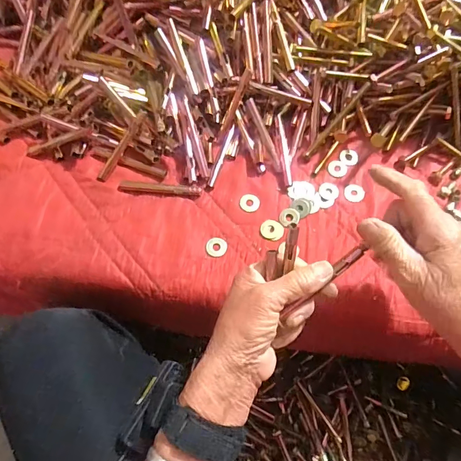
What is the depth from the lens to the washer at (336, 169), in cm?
45.8
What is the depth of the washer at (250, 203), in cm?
43.6
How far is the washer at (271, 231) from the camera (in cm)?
42.3
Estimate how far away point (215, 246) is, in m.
0.41
